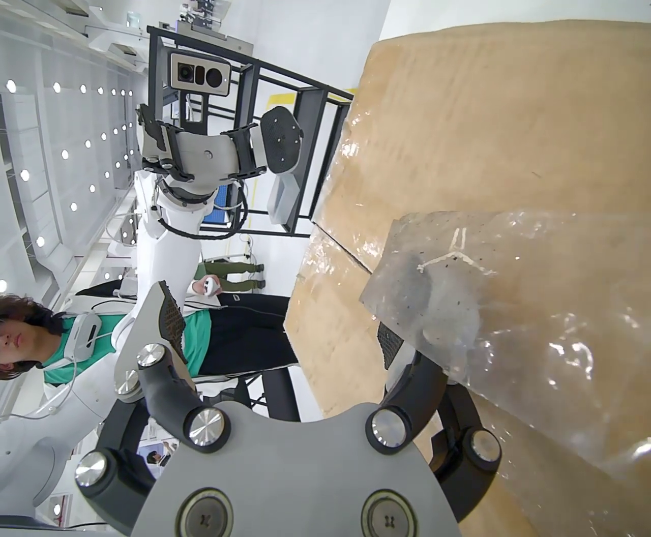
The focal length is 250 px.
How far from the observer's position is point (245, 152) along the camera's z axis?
0.814ft

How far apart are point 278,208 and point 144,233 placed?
3.365 ft

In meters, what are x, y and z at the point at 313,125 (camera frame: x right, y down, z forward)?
(0.011, -0.687, 1.223)

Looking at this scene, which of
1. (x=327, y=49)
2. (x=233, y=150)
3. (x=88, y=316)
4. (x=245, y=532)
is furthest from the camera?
(x=327, y=49)

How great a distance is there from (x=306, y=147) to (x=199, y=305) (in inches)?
36.75

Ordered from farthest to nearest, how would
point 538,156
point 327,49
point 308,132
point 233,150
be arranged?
point 327,49
point 308,132
point 233,150
point 538,156

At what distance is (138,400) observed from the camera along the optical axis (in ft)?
0.248

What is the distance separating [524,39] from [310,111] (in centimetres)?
124.6

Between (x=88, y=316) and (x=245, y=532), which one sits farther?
(x=88, y=316)

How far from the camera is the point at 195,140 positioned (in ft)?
0.753

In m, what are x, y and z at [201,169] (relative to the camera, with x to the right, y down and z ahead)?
(-0.107, -0.089, 0.237)

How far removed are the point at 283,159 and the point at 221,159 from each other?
0.062 m

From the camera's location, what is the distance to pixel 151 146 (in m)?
0.193

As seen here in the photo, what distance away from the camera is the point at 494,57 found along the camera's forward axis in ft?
0.648

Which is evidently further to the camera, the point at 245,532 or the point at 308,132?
the point at 308,132

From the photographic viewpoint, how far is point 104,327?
85.0 centimetres

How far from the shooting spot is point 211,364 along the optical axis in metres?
0.949

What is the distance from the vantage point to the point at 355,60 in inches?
57.55

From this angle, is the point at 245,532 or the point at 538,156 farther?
the point at 538,156

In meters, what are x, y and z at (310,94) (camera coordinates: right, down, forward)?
(-0.003, -0.876, 1.253)

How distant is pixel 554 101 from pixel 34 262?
19.390ft

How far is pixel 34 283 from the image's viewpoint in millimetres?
3755

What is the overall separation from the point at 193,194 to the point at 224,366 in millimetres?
868
